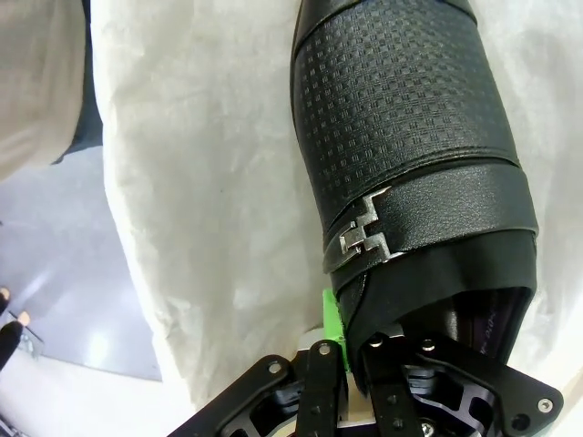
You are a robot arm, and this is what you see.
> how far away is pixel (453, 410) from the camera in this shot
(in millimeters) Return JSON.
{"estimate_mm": 87}
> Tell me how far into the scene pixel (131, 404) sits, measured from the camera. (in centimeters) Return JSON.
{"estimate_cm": 185.5}
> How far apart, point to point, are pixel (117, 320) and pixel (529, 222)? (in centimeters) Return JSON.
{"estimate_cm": 180.6}
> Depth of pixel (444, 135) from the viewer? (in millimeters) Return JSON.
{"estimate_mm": 96}
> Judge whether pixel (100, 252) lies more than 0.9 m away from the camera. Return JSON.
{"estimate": true}
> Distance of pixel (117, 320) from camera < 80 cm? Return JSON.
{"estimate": false}
